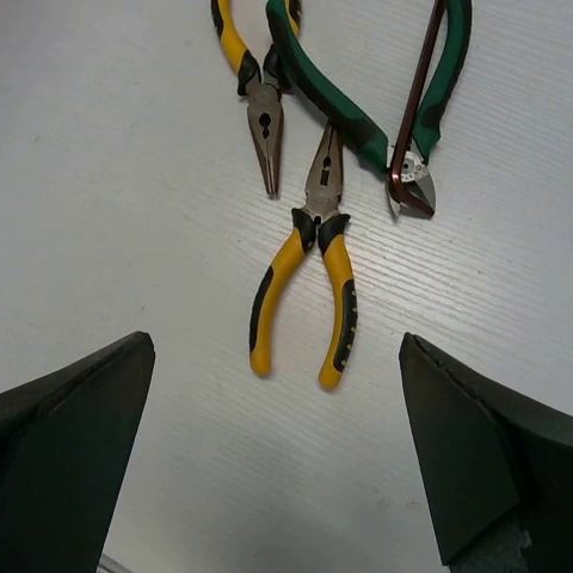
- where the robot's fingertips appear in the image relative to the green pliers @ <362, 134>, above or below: below
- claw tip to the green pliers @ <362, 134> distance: 0.16 m
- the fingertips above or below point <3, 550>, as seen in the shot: above
